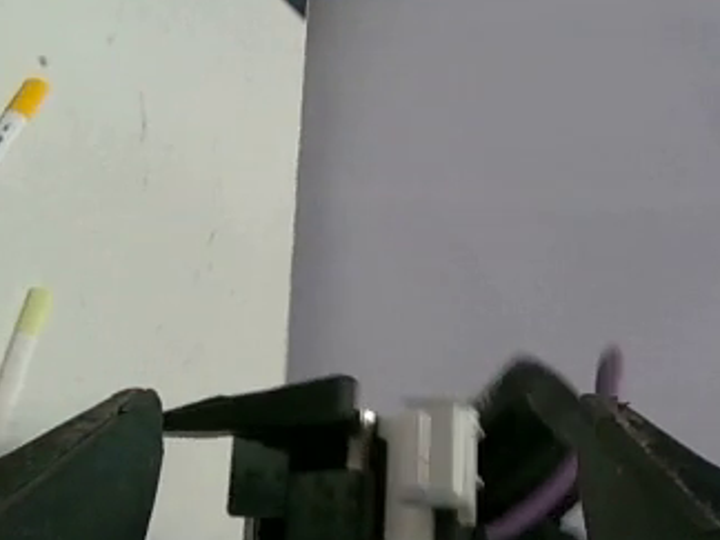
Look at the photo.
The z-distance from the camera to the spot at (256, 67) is 82.9 cm.
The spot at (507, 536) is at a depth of 41.4 cm.
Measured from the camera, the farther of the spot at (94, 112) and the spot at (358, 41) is the spot at (358, 41).
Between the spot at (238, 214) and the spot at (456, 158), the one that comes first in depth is the spot at (238, 214).
